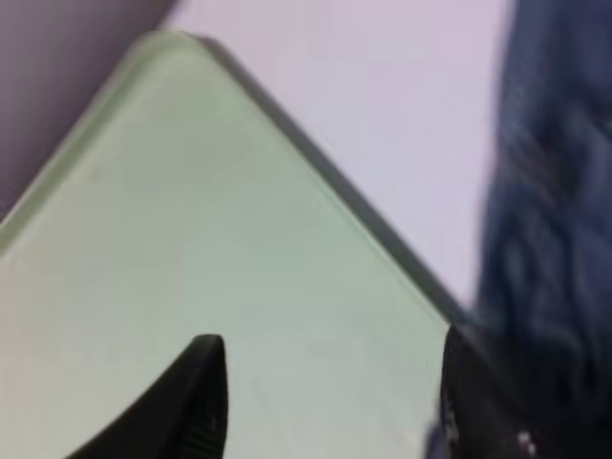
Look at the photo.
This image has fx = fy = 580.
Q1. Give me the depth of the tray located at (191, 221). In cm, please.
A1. The tray located at (191, 221) sits about 29.3 cm away.

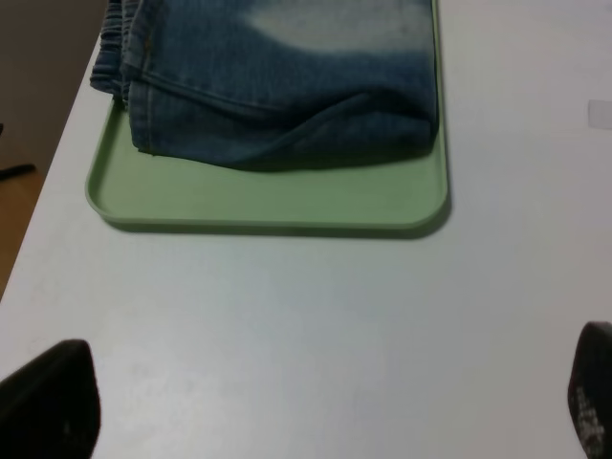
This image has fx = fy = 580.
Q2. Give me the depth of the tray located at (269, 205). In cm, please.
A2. The tray located at (269, 205) sits about 40.0 cm away.

